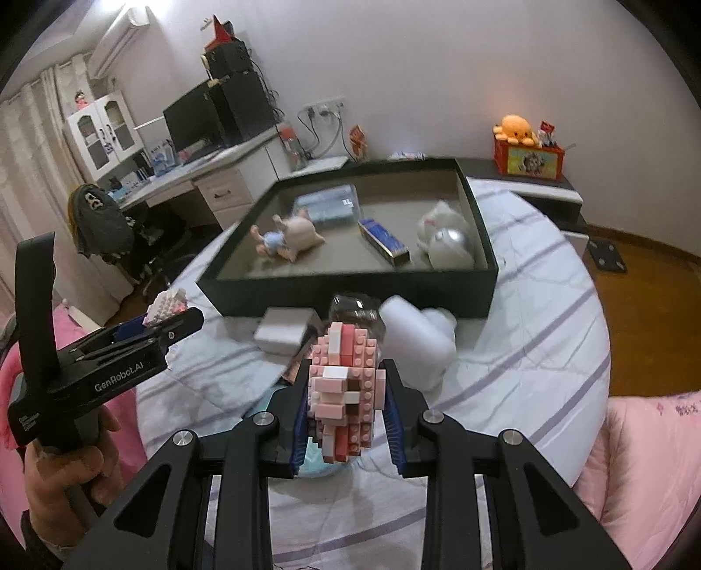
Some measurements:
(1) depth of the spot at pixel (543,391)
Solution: 14.9 centimetres or so.
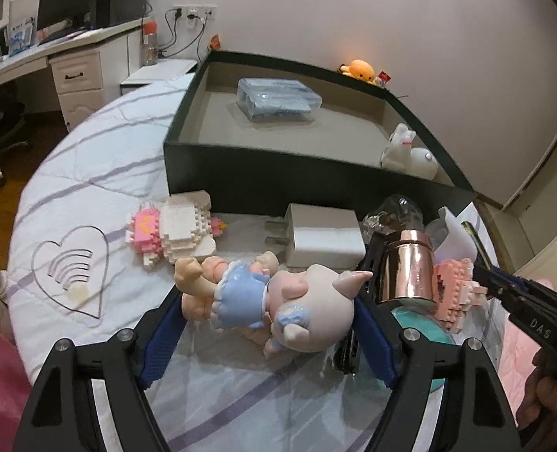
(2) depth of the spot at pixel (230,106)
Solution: 25.5 centimetres or so.
